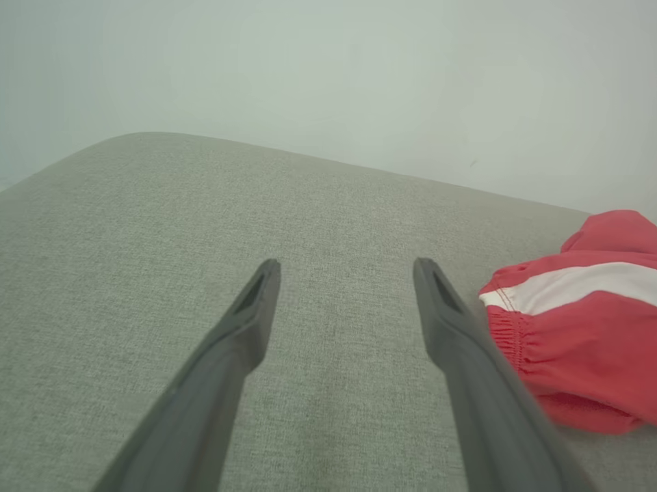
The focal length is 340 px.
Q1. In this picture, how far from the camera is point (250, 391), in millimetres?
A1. 183mm.

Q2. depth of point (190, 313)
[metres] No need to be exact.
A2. 0.21m.

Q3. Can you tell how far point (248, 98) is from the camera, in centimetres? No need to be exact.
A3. 62cm.

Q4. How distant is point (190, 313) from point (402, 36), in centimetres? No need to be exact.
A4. 57cm.

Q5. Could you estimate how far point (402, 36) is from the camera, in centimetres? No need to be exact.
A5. 56cm.

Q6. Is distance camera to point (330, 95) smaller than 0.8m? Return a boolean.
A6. True

